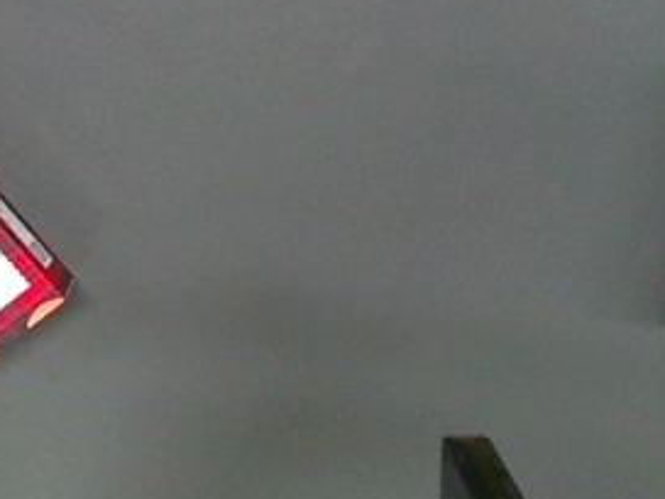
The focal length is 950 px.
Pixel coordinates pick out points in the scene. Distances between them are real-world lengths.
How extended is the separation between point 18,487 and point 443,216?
34.1cm

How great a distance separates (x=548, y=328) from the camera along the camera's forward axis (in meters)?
0.655

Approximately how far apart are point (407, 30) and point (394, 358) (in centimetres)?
21.7

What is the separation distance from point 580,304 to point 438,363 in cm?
10.0

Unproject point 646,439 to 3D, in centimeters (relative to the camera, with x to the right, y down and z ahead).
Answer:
(20.9, 12.5, 68.5)

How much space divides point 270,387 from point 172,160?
0.559ft

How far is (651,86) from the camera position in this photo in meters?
0.609

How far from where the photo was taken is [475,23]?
588 mm

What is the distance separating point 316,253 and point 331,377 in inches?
3.47

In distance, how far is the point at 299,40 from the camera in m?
0.578

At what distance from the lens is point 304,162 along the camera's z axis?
60.2 cm

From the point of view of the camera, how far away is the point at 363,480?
2.214ft

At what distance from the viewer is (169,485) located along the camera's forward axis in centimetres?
66.6

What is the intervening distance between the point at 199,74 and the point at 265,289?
5.85 inches

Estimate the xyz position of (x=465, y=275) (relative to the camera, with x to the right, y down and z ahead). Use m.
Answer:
(0.085, 0.015, 0.638)

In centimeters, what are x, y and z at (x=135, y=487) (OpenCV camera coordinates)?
(-13.6, 16.2, 66.3)

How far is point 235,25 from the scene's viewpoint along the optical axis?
1.870ft

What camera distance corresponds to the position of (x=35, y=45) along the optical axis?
55.7 centimetres
